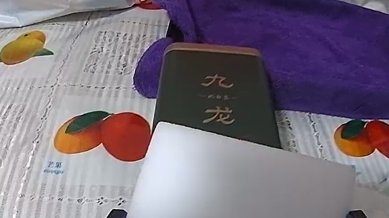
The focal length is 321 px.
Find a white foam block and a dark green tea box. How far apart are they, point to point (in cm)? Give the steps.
White foam block: pixel (242, 210), depth ≈ 10.5 cm
Dark green tea box: pixel (215, 96), depth ≈ 20.6 cm
Gap across the image ≈ 5.1 cm
Depth gap = 20.6 - 10.5 = 10.1 cm
Straight-line distance = √(gap across the image² + depth gap²) = √(5.1² + 10.1²) = 11.3 cm
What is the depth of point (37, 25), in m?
0.34
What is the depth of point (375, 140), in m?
0.30
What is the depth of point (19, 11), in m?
0.32
